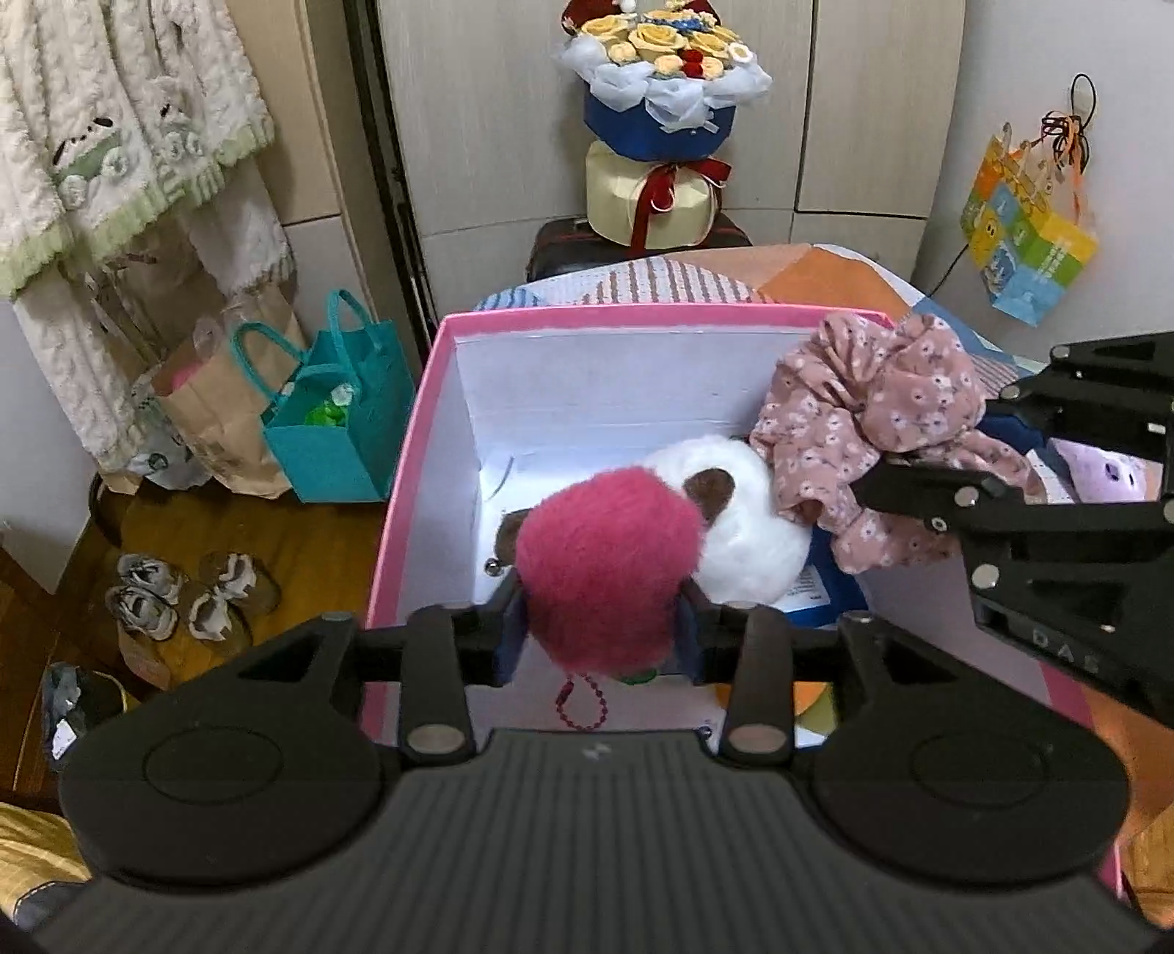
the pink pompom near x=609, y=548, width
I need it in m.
0.044
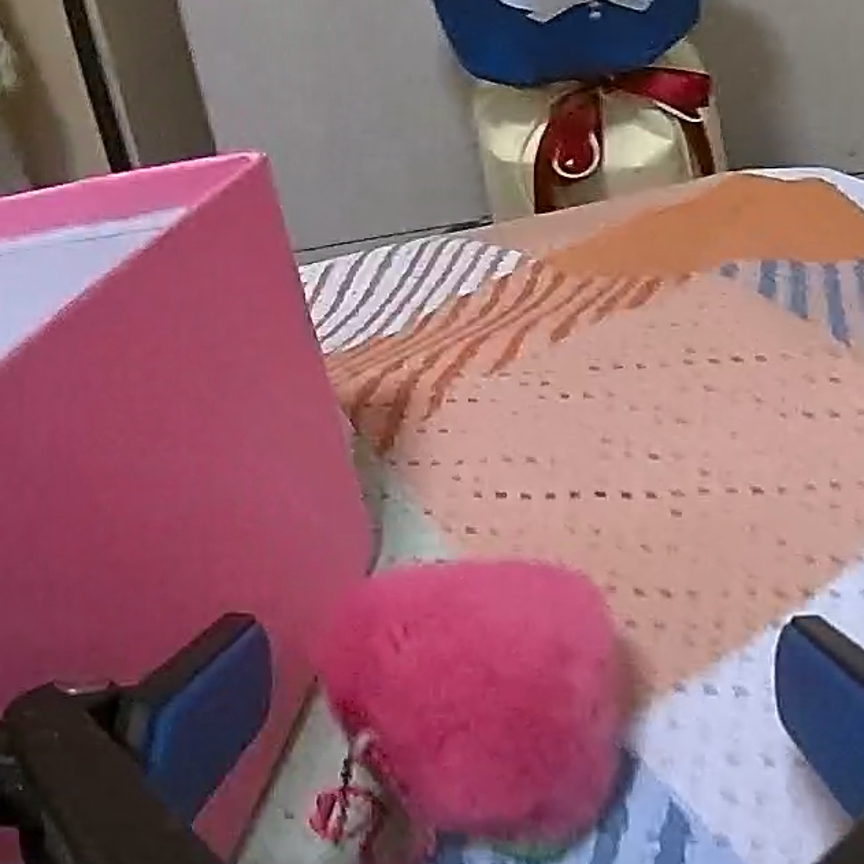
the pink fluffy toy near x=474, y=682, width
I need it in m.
0.054
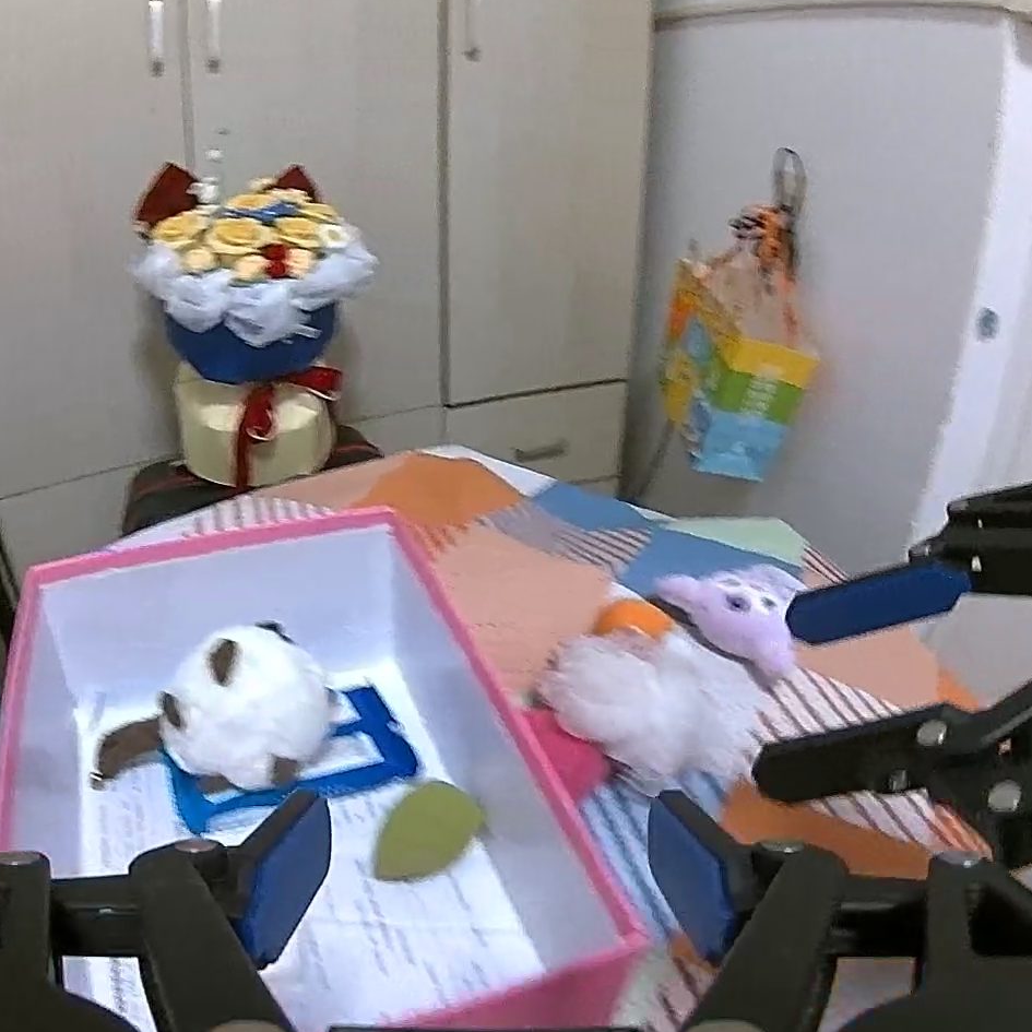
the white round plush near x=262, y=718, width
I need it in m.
0.075
